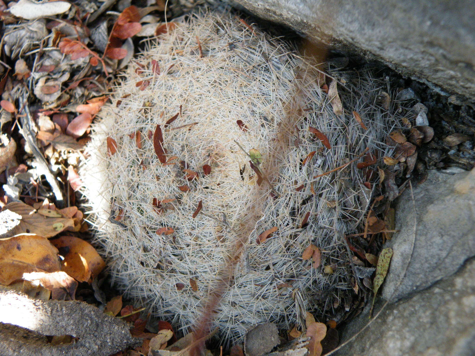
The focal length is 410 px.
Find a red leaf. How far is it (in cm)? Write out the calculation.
Position in the image: (159, 144)
Edge pixels: (156, 124), (162, 163)
Apparent span = sqrt((162 - 156)**2 + (163 - 124)**2) = 39 px
Actual span ~ 1.4 cm
Distance from the camera = focal length * actual span / apparent span = 410 * 1.4 / 39 = 14.7 cm
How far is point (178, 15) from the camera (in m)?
0.18
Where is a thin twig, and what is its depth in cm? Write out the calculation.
Position in the image: (38, 154)
Edge pixels: (20, 99), (61, 208)
Apparent span = sqrt((61 - 20)**2 + (208 - 99)**2) = 116 px
Actual span ~ 4.9 cm
Distance from the camera = focal length * actual span / apparent span = 410 * 4.9 / 116 = 17.3 cm
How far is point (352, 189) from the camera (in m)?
0.14
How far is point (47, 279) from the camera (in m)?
0.15
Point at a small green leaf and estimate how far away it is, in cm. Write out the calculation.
Position in the image: (381, 269)
Edge pixels: (373, 303), (388, 248)
Apparent span = sqrt((388 - 373)**2 + (303 - 248)**2) = 57 px
Actual span ~ 2.0 cm
Distance from the camera = focal length * actual span / apparent span = 410 * 2.0 / 57 = 14.4 cm
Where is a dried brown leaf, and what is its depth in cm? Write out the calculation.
Position in the image: (36, 221)
Edge pixels: (3, 209), (72, 227)
Apparent span = sqrt((72 - 3)**2 + (227 - 209)**2) = 71 px
Actual span ~ 2.8 cm
Distance from the camera = focal length * actual span / apparent span = 410 * 2.8 / 71 = 16.2 cm
